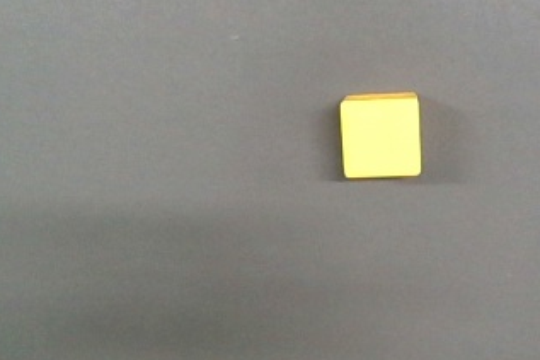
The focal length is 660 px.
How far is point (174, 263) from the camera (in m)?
0.503
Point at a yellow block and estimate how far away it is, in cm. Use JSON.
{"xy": [380, 123], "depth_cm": 41.9}
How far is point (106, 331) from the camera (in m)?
0.519
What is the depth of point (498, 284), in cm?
49.2
